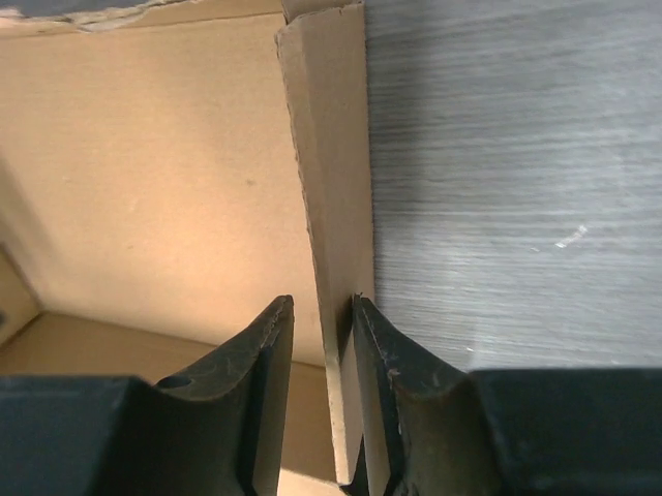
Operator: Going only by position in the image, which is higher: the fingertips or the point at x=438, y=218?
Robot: The point at x=438, y=218 is higher in the image.
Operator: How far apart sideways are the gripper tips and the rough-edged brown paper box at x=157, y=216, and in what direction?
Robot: 9 cm to the left, more or less.
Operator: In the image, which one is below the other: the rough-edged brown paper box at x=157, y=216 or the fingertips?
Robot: In the image, the fingertips are below the rough-edged brown paper box at x=157, y=216.
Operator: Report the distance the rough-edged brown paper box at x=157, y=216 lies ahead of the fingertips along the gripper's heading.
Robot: About 7 cm along the axis.
